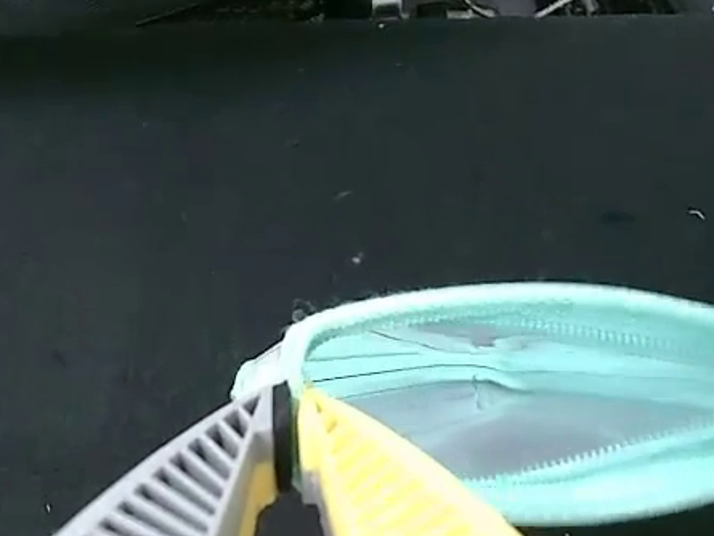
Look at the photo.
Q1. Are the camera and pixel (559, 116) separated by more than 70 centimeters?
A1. No.

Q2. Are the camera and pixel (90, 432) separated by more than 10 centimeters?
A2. Yes.

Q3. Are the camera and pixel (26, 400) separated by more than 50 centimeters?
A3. No.

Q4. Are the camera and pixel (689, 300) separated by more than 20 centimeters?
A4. Yes.

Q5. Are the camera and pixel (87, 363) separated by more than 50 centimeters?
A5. No.

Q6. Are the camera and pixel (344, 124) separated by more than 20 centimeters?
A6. Yes.

